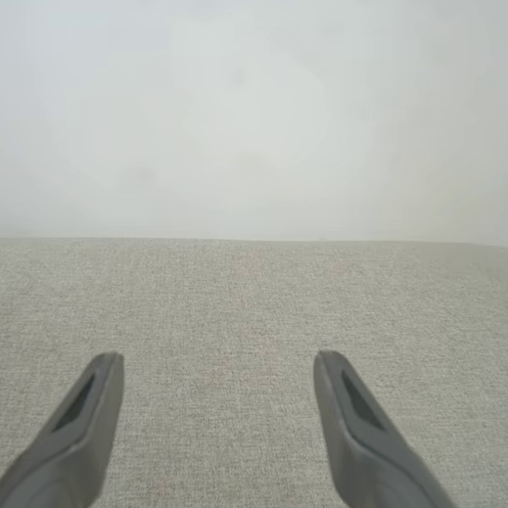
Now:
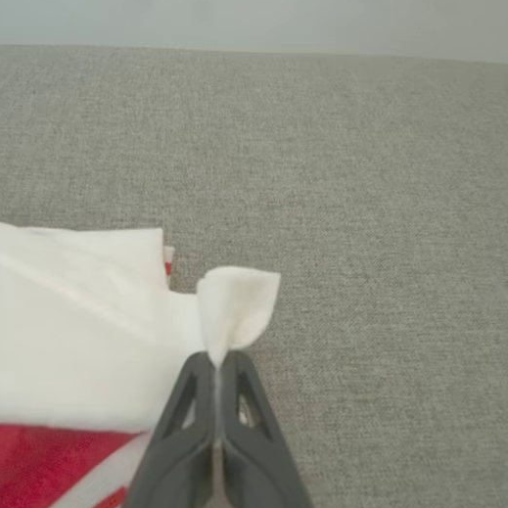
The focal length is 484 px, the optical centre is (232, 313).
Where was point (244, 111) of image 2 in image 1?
[294, 283]
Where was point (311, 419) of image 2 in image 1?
hidden
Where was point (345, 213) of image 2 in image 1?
[372, 348]
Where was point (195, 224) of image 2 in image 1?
[277, 355]
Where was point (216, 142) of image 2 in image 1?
[280, 304]
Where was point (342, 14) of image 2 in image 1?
[345, 210]
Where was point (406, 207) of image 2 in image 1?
[412, 343]
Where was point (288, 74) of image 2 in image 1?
[319, 258]
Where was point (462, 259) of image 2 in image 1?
[454, 376]
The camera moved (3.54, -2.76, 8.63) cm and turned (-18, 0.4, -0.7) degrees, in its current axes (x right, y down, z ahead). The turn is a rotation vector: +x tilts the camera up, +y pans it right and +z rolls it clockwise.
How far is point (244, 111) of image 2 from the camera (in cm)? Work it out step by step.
Same point in image 1: (294, 283)
Lens distortion: small
With the camera's turn undone = (294, 283) rotated by (18, -0.4, 0.7) degrees = (296, 123)
Shift in x = 296 - 244 = 52 px
Pixels from centre = 296 - 232 = 64 px
Depth = (focal length * move right - pixels from centre * move ahead) / shift = (484 * 3.54 - 64 * 8.63) / 52 = (1713.36 - 552.32) / 52 = 1161.04 / 52 = 22.3 cm
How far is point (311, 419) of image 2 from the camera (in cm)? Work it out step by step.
Same point in image 1: hidden, so can't triangulate
Depth ~ 13.1 cm
